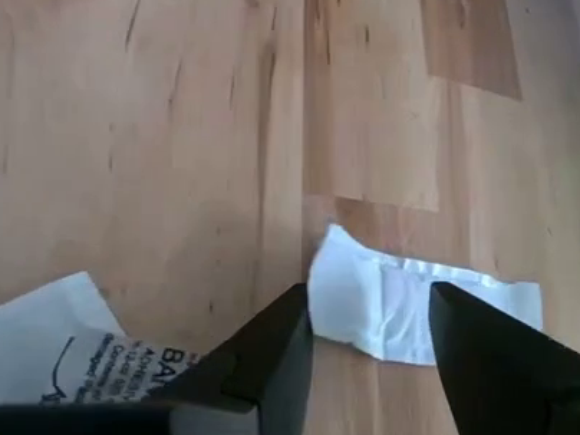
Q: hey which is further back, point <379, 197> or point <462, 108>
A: point <462, 108>
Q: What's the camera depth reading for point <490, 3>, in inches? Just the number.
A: 6.9
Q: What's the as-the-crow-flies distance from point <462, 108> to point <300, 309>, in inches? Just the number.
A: 4.0
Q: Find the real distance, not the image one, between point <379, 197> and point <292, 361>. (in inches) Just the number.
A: 2.6
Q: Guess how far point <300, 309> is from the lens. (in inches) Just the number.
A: 3.5
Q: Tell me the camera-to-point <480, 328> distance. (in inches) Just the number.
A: 3.0
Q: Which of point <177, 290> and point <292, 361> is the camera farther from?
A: point <177, 290>
